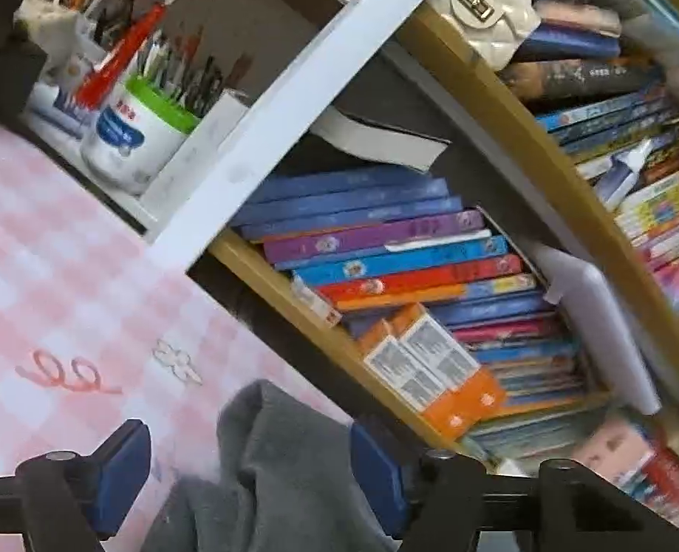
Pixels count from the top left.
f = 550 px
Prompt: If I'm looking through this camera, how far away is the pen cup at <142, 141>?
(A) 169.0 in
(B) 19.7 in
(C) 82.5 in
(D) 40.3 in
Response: (B)

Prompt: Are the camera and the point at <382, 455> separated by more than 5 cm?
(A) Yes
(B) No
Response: (A)

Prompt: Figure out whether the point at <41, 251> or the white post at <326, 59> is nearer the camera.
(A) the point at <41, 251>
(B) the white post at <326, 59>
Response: (A)

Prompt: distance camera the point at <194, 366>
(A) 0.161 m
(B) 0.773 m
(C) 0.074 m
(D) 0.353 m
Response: (D)

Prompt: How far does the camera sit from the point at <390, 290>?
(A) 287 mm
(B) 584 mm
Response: (B)

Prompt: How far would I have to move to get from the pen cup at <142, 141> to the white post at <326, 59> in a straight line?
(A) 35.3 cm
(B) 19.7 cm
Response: (B)

